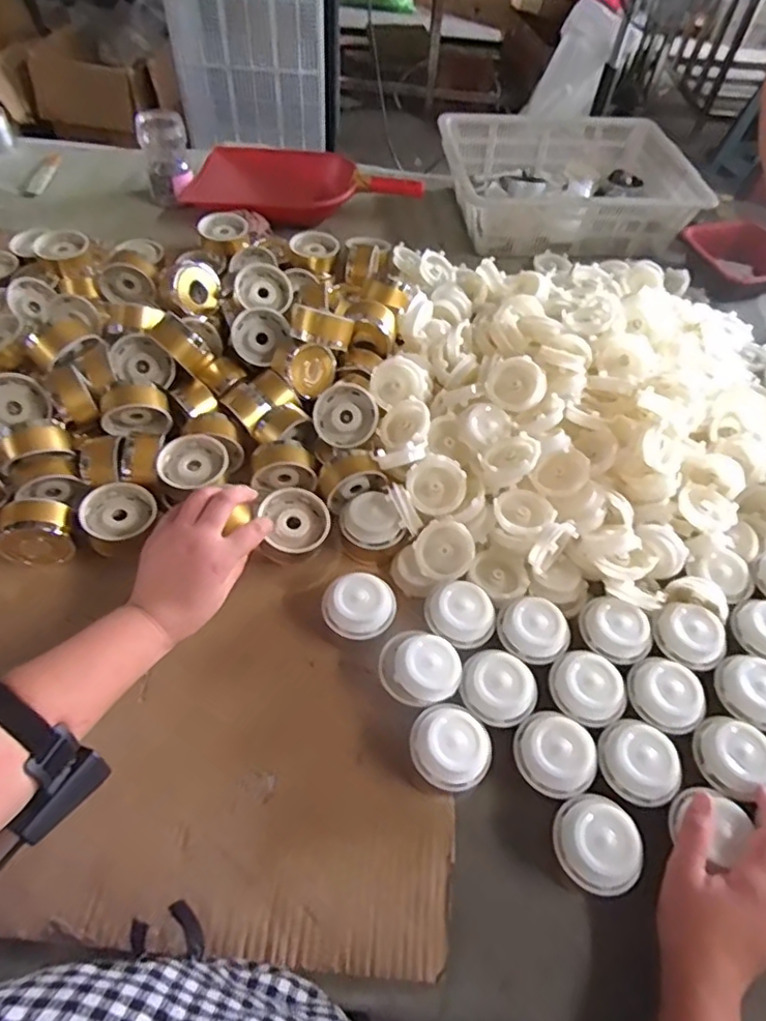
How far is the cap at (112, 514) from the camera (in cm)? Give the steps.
Edge pixels: (85, 534), (151, 493)
Actual span ≈ 7.6 cm
Apparent span = √((151 - 85)² + (534 - 493)²) = 78 px
Focal length ≈ 610 px
Depth = focal length × actual span / apparent span = 610 × 7.6 / 78 = 59.4 cm
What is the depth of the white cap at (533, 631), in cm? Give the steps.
Edge pixels: (496, 631), (570, 631)
Actual span ≈ 6.7 cm
Apparent span = 570 - 496 = 74 px
Depth = focal length × actual span / apparent span = 610 × 6.7 / 74 = 55.2 cm
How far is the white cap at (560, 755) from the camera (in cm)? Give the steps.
Edge pixels: (554, 712), (554, 800)
Actual span ≈ 7.1 cm
Apparent span = 800 - 712 = 88 px
Depth = focal length × actual span / apparent span = 610 × 7.1 / 88 = 49.2 cm
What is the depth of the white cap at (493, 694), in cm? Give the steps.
Edge pixels: (458, 690), (538, 690)
Actual span ≈ 6.7 cm
Apparent span = 538 - 458 = 80 px
Depth = focal length × actual span / apparent span = 610 × 6.7 / 80 = 51.1 cm
